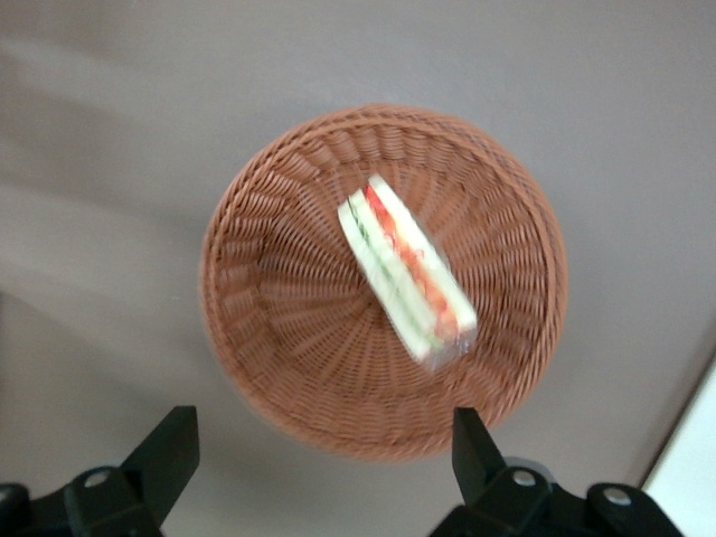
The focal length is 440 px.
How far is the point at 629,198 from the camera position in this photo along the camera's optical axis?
38.1 centimetres

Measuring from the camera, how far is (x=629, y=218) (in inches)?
15.12

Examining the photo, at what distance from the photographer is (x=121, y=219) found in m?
0.400

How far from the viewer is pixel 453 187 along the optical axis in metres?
0.368

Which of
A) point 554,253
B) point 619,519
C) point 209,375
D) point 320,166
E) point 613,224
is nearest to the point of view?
point 619,519

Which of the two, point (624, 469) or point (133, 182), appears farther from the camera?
point (624, 469)

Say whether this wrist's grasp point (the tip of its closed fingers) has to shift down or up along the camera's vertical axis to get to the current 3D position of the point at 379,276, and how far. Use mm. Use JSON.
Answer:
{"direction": "up", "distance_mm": 51}

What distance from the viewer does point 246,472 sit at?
448 mm

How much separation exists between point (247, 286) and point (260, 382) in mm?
85

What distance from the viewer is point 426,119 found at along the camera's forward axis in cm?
31.5

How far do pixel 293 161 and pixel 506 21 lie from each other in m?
0.212

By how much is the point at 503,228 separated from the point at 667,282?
0.559 feet

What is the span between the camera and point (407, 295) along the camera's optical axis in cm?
28.6

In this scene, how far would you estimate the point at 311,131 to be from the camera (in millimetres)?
319

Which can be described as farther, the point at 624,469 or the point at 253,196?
the point at 624,469

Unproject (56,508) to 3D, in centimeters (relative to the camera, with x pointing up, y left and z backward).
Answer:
(-5.4, 7.0, -10.0)

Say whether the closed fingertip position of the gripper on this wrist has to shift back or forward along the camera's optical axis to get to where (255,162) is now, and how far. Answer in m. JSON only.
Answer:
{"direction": "forward", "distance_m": 0.165}

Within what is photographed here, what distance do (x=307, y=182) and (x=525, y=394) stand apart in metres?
0.254

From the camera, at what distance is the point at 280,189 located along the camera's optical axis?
35.8cm

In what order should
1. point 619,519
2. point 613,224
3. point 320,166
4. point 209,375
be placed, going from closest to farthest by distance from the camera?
point 619,519
point 320,166
point 613,224
point 209,375

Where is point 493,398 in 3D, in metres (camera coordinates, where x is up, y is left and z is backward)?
(-0.106, -0.113, -0.369)

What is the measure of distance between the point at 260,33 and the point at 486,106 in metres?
0.202

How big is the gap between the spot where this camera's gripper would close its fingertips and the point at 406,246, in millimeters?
163

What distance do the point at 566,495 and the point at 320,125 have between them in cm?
28.2

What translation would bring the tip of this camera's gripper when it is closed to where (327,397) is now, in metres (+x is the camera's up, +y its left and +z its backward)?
(-0.063, 0.020, -0.242)

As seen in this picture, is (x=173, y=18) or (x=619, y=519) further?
(x=173, y=18)

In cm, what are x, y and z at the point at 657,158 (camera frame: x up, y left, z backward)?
(10.1, -25.7, -37.4)
